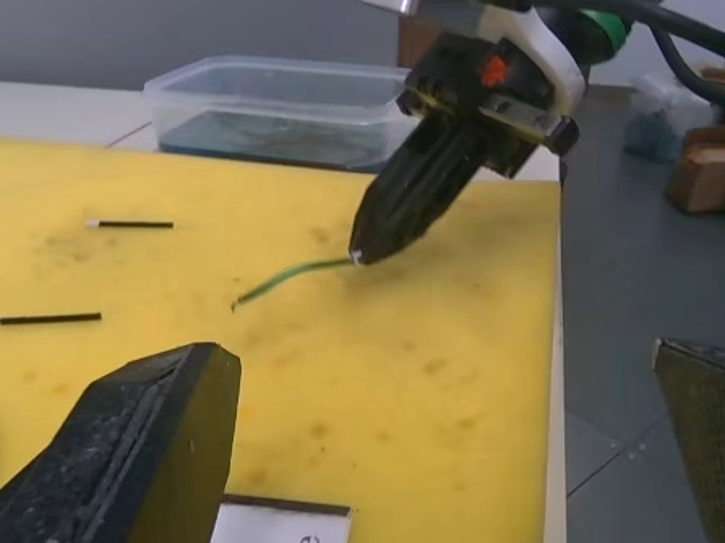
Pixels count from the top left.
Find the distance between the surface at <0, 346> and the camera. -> 278 millimetres
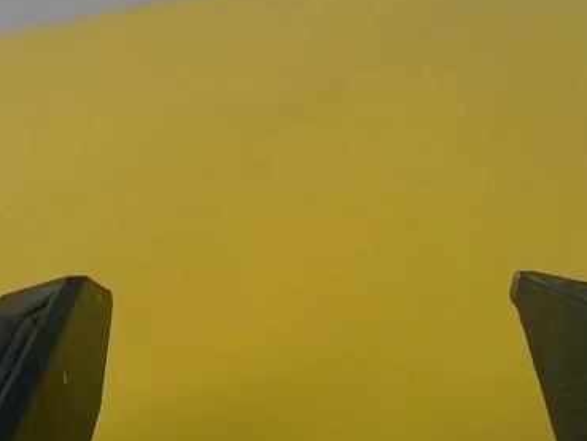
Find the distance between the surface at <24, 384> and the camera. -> 63 millimetres
